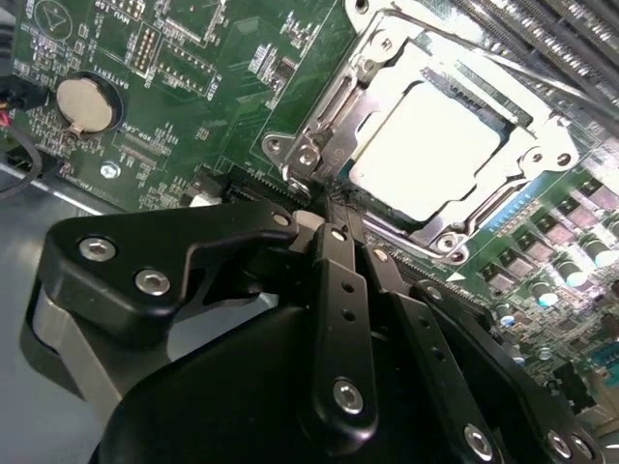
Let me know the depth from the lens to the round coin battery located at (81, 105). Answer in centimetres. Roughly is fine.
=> I'd estimate 14 centimetres.
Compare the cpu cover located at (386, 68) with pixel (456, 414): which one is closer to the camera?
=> The nearer one is pixel (456, 414).
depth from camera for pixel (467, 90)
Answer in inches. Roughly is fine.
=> Approximately 5 inches.
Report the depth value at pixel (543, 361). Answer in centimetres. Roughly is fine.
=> About 20 centimetres.
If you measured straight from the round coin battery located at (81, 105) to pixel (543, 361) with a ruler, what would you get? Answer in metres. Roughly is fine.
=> About 0.25 metres, straight-line.
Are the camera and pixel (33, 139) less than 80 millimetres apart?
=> no
